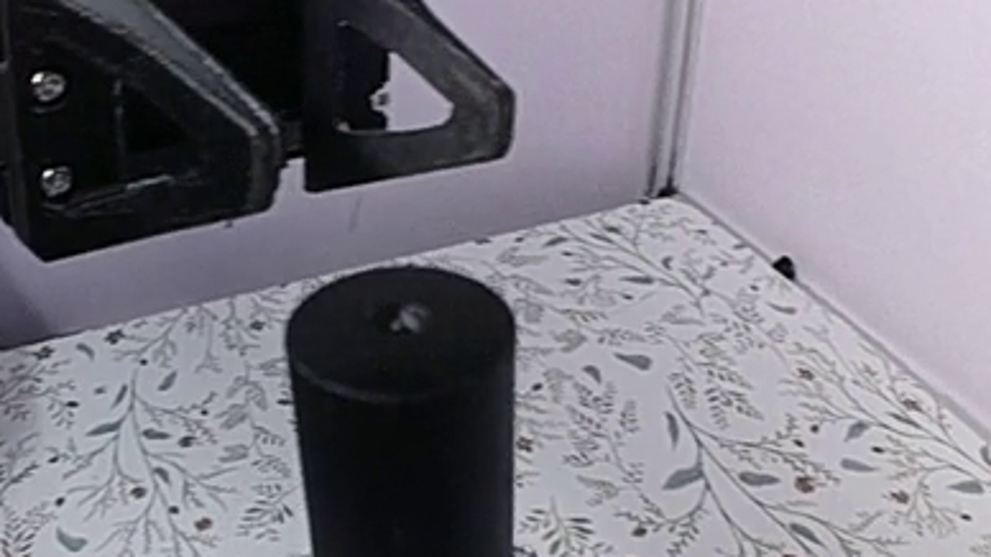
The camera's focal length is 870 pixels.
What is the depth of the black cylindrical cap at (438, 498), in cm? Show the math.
True size ≈ 1.3 cm
Edges: (307, 498), (512, 498)
Size in pixels = 512 - 307 = 205 px
Distance from the camera = focal length * true size / size in pixels = 870 * 1.3 / 205 = 5.5 cm
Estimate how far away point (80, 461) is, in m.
0.583
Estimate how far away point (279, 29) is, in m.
0.220
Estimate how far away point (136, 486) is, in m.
0.566
